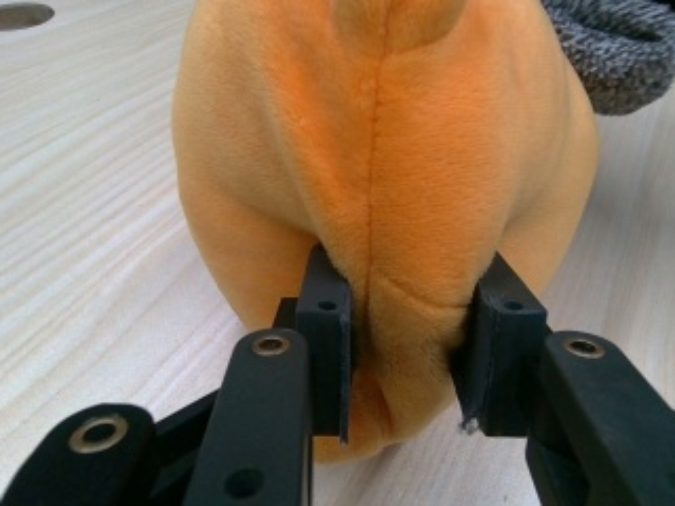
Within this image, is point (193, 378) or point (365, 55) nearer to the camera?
point (365, 55)

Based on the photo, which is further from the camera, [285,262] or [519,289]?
[285,262]

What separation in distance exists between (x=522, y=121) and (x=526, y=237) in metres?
0.037

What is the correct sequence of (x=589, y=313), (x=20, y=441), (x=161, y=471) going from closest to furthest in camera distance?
(x=161, y=471) < (x=20, y=441) < (x=589, y=313)

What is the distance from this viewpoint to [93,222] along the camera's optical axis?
0.643ft

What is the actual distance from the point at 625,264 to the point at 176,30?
31.5 centimetres

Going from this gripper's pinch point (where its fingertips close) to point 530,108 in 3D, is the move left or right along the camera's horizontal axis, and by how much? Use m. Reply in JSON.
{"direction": "right", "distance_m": 0.017}

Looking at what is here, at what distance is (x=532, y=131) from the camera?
0.253ft

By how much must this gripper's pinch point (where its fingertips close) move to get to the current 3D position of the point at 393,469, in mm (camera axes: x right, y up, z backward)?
(1, -55, -19)

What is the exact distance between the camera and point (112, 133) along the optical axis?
239 mm

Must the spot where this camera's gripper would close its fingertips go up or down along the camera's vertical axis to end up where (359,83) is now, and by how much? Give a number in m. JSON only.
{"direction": "up", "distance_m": 0.033}

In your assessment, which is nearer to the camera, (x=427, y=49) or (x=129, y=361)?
(x=427, y=49)

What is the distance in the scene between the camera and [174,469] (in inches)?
2.51

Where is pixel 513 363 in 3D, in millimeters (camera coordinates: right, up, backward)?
(30, -19, -76)

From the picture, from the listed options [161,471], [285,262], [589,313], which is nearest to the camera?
[161,471]

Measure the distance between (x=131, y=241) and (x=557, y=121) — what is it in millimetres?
165

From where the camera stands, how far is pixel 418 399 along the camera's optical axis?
0.310 feet

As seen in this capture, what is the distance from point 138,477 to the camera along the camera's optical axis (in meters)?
0.055

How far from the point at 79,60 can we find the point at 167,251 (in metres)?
0.184

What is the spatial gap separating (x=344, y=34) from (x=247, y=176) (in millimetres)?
32

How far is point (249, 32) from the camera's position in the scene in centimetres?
7.1

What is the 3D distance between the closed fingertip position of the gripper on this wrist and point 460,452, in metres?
0.061

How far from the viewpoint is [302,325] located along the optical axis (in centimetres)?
7.6

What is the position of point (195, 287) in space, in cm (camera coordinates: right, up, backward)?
(-5.3, -1.3, -17.4)

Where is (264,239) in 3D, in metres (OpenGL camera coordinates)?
(-0.015, 0.003, -0.100)

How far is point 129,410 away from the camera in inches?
2.49

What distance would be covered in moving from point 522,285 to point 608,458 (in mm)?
37
